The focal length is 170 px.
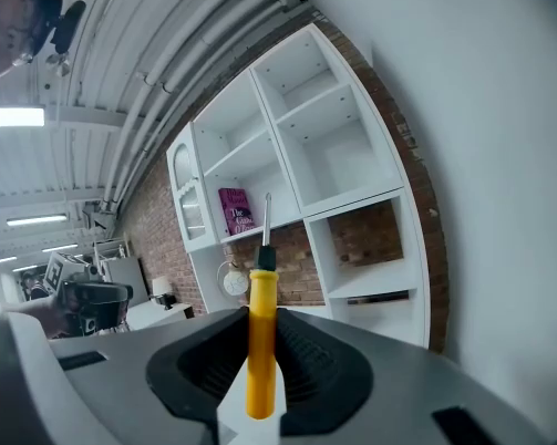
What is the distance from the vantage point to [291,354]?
81mm

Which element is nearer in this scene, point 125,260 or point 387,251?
point 387,251

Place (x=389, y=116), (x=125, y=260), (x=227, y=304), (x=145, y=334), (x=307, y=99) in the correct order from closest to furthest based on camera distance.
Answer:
(x=145, y=334) < (x=389, y=116) < (x=307, y=99) < (x=227, y=304) < (x=125, y=260)

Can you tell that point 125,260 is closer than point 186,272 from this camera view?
No

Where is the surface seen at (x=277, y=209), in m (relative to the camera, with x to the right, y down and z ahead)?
(-0.005, -0.064, 0.827)

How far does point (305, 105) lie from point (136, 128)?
6.470 feet

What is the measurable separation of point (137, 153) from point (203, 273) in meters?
1.75

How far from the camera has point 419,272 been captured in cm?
36.5

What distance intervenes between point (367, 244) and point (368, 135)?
0.45 meters

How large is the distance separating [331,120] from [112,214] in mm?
4030

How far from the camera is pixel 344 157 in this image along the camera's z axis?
638 millimetres

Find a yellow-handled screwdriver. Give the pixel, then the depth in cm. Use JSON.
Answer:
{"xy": [260, 341], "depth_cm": 9.3}

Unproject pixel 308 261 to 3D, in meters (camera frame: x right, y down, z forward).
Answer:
(0.158, 0.205, 0.855)

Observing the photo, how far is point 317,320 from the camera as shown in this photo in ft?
0.28

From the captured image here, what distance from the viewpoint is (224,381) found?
0.07m

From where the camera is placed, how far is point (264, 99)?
20.79 inches

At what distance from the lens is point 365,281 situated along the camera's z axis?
488mm

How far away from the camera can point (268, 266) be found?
0.11 metres
